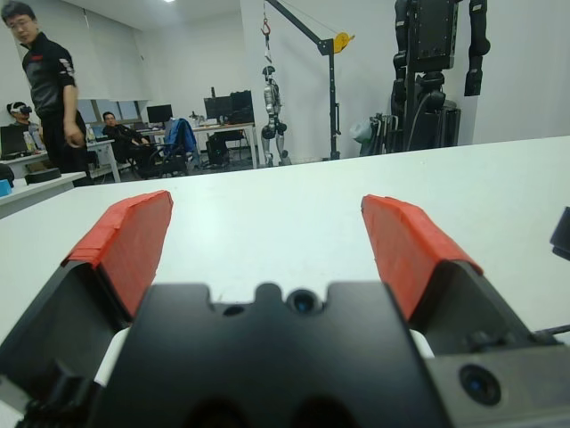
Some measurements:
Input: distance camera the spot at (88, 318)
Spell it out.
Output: three inches
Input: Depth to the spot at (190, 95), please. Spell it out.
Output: one hundred seventy-five inches
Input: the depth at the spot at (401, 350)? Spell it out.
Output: two inches
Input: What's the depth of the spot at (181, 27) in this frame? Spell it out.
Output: one hundred sixty-six inches
